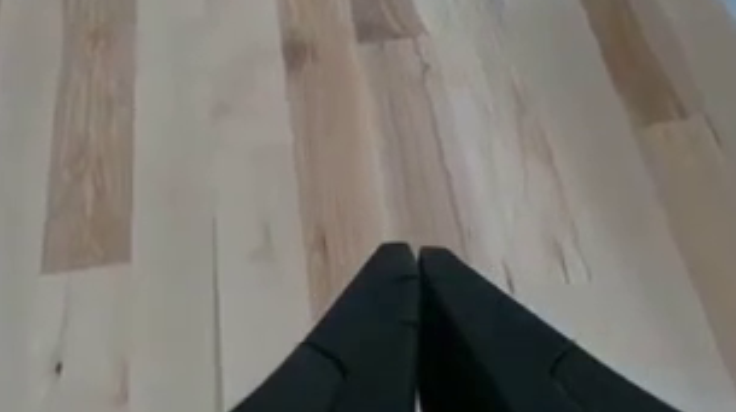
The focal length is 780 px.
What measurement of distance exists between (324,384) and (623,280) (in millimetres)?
327

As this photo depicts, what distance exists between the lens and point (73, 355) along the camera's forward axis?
0.371 m

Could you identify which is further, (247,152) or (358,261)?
(247,152)

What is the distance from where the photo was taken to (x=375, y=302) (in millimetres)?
83

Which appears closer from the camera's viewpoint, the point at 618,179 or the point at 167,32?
the point at 618,179

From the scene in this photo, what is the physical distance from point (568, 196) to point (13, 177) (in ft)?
0.968

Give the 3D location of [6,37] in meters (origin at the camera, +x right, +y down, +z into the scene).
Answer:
(-0.225, -0.105, 0.471)

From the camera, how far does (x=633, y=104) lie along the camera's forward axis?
415mm

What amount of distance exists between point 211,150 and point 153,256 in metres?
0.066

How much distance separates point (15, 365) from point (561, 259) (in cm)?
26.3

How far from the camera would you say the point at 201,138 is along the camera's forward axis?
1.394 feet

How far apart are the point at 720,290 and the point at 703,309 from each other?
0.013 metres

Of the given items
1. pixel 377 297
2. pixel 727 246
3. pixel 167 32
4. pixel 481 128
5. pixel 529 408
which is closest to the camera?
pixel 529 408

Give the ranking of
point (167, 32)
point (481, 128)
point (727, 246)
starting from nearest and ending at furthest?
1. point (727, 246)
2. point (481, 128)
3. point (167, 32)

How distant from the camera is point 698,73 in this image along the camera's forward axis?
1.384 ft

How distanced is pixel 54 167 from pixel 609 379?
0.404m

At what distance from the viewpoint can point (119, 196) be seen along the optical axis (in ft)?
1.347

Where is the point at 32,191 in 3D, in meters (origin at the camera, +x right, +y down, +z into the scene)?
(-0.181, -0.008, 0.416)

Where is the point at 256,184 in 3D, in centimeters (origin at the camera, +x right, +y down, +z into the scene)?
(-5.8, -1.2, 40.8)

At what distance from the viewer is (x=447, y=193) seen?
398 millimetres

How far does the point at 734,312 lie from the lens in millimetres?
359

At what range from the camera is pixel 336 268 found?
38.2cm

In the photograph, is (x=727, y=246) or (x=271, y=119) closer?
(x=727, y=246)
